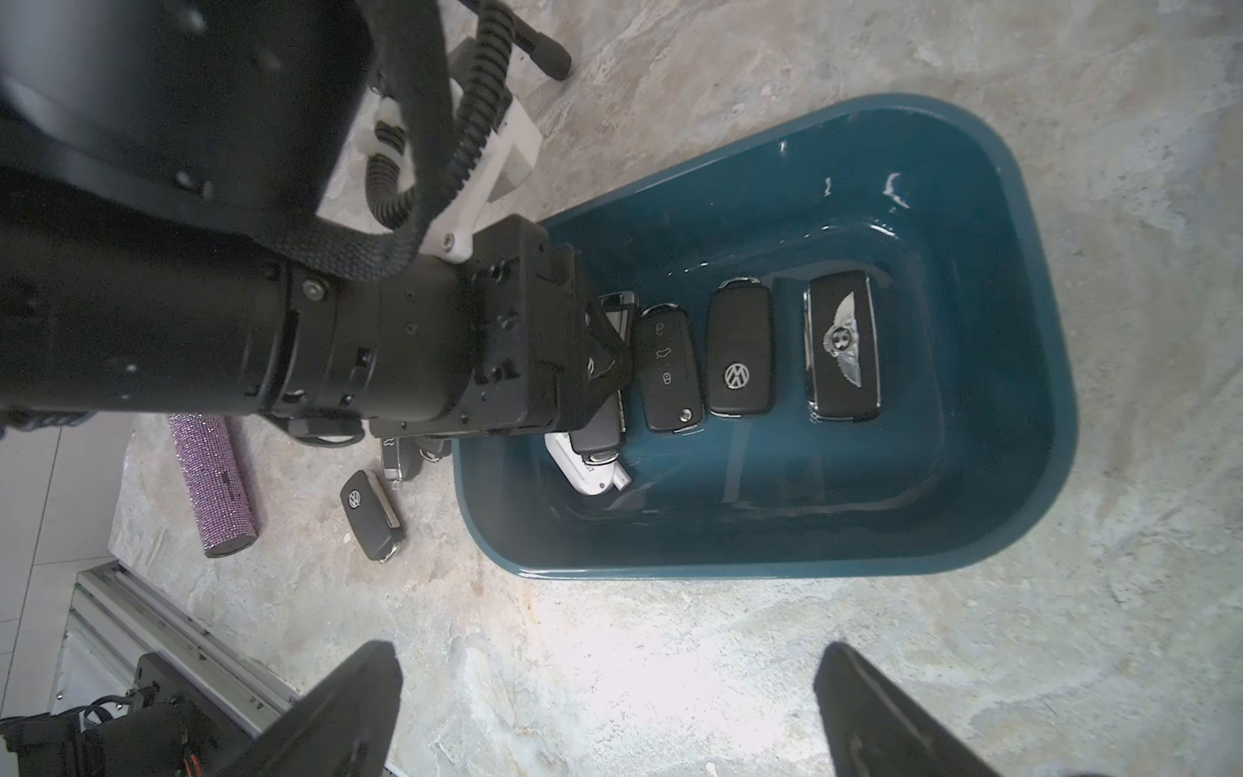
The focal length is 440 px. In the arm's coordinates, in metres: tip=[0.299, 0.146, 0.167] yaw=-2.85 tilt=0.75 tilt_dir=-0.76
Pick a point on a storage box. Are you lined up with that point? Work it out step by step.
Storage box: pixel (1036, 335)
Where the gripper would land if lowered straight down: (700, 577)
Offset right in the picture ≈ 0.109 m
Offset up in the picture ≈ 0.078 m
Picture right, in the arm's axes = (cos(yaw), sin(yaw)) = (cos(-2.85), sin(-2.85)) = (-0.958, -0.287)
Picture up, in the arm's axes = (-sin(yaw), cos(yaw)) = (0.287, -0.958)
Move = offset right × picture right + offset up × picture up = 0.109 × (-0.958, -0.287) + 0.078 × (0.287, -0.958) = (-0.082, -0.106) m
Target = tip + move = (0.299, 0.146) + (-0.082, -0.106) = (0.217, 0.040) m
Distance to move = √((-0.082)² + (-0.106)²) = 0.134 m
Lined up (within 0.02 m)? 0.134 ≥ 0.02, so no
